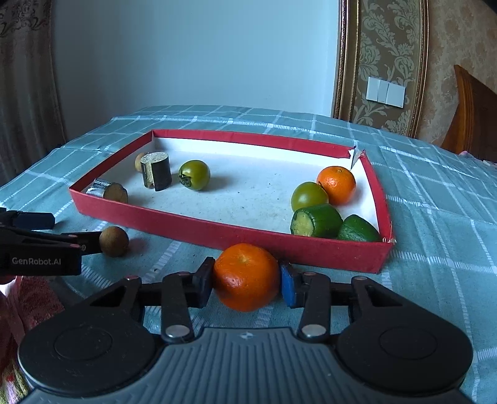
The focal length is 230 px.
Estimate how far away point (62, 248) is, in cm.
10.7
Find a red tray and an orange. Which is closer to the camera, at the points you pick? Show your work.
Red tray: at (199, 228), depth: about 17.3 cm
Orange: at (246, 277), depth: about 11.4 cm
Compare the depths: 11.4 < 17.3
Closer: orange
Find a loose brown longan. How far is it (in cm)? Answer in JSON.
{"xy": [113, 241], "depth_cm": 16.7}
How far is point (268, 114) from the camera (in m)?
0.563
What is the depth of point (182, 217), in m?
0.170
